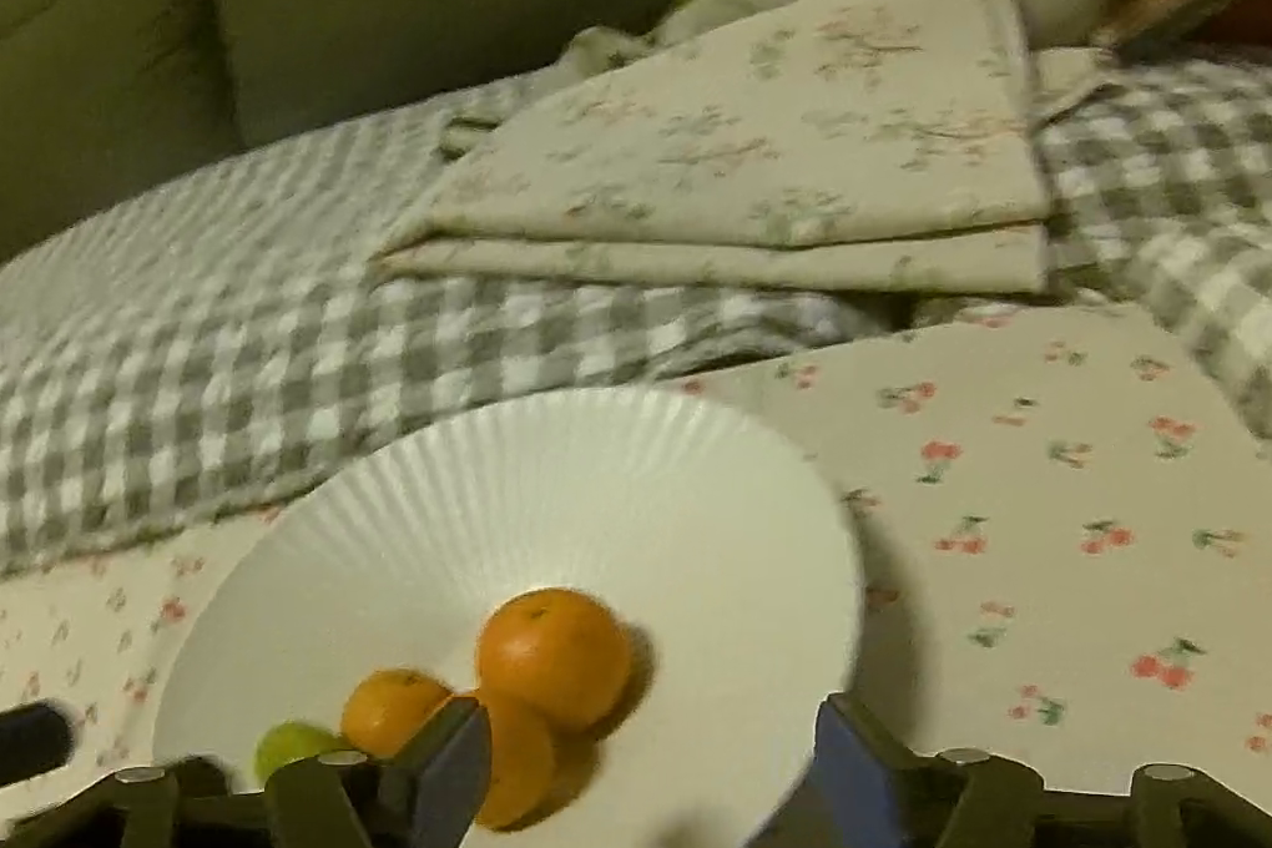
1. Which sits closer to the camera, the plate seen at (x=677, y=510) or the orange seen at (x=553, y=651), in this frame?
The orange is nearer the lens.
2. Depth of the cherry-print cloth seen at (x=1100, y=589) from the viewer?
Close to 22.8 centimeters.
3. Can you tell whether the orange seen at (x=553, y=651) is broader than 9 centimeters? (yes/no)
no
